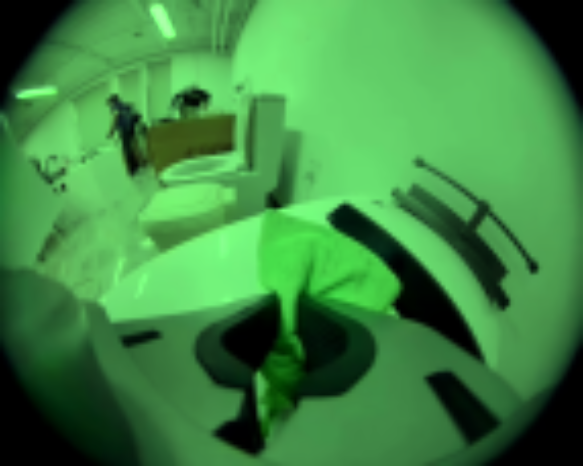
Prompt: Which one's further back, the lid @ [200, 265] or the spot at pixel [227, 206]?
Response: the spot at pixel [227, 206]

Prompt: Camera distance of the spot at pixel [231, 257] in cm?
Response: roughly 15.0 cm

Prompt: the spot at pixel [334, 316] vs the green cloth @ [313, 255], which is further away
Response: the green cloth @ [313, 255]

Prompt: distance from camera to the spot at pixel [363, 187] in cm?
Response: roughly 35.4 cm

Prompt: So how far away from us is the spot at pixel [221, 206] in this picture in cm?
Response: roughly 37.0 cm

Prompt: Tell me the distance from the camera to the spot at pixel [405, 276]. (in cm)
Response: roughly 10.9 cm

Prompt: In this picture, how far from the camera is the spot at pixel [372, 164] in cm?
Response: roughly 31.0 cm

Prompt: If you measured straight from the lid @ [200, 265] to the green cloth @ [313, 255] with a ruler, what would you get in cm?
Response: roughly 12.9 cm

